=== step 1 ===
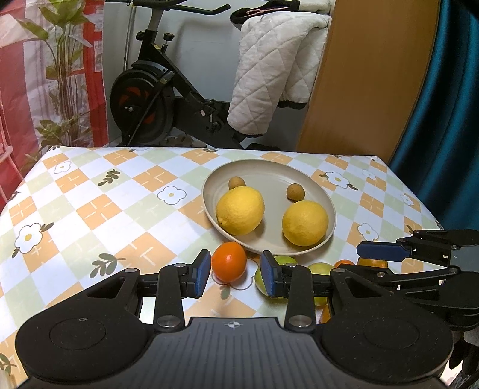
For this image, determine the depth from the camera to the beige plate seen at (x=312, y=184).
14.1 in

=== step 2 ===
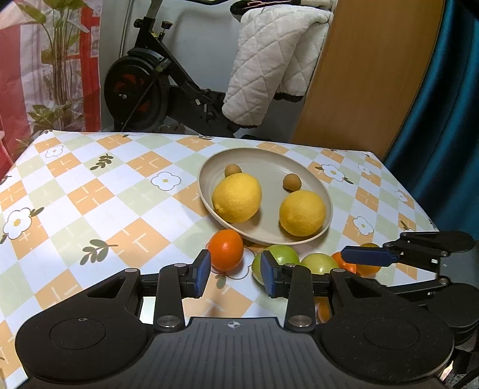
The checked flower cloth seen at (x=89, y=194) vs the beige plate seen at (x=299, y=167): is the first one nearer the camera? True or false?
true

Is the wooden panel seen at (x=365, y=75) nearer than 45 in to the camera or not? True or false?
true

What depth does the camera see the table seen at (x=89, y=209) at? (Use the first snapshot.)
10.9 in

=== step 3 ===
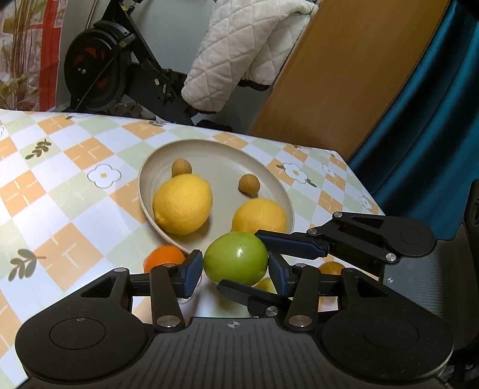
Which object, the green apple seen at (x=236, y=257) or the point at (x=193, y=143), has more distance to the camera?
the point at (x=193, y=143)

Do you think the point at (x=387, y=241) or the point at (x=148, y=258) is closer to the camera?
the point at (x=387, y=241)

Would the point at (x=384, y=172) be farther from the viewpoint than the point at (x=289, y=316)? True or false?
true

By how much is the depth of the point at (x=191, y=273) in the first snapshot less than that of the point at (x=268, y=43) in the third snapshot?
18.9 in

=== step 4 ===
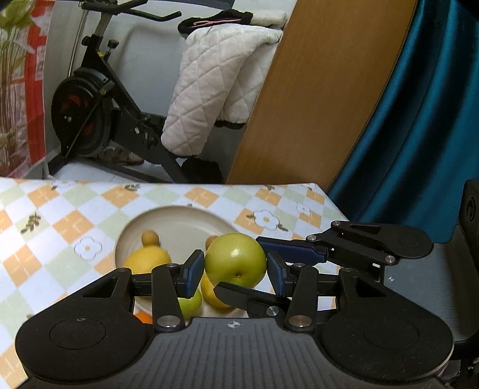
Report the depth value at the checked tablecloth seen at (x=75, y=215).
11.7 in

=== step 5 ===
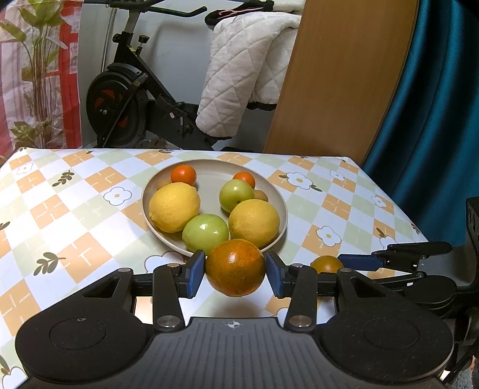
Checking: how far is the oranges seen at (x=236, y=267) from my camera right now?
5.3 in

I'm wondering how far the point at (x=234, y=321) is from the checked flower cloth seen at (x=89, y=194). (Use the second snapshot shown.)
11.4 in

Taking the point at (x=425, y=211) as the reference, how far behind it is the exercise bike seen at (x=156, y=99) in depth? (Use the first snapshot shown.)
24.6 in

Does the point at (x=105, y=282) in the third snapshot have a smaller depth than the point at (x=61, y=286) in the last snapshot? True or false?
true

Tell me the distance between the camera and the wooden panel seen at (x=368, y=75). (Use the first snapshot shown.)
18.2 in

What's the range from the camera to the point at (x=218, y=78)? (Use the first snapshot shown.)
45.8 in

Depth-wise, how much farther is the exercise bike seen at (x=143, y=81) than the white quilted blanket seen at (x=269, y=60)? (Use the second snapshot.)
12.9 in

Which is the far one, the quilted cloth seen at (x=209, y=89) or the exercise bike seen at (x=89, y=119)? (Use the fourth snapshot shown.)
the exercise bike

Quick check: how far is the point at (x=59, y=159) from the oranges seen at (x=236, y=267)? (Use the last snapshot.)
16.5 in

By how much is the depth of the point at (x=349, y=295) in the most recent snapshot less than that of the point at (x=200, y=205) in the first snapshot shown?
9.8 in

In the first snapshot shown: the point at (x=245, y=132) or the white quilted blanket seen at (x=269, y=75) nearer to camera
the white quilted blanket seen at (x=269, y=75)

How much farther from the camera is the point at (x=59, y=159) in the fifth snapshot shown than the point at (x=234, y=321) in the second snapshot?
10.8 in

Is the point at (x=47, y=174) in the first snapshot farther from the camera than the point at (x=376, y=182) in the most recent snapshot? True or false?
false

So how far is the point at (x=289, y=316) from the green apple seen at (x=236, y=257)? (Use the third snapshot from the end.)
3.3 in

